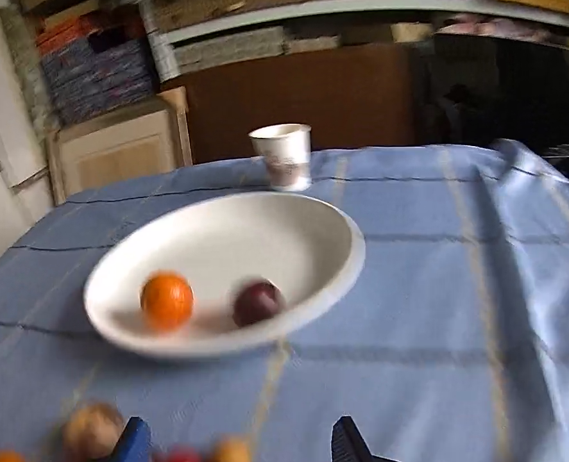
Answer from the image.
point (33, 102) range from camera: 144.1 cm
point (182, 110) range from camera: 136.2 cm
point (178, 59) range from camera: 136.3 cm
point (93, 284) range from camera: 34.5 cm
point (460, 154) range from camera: 58.1 cm
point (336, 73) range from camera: 123.9 cm
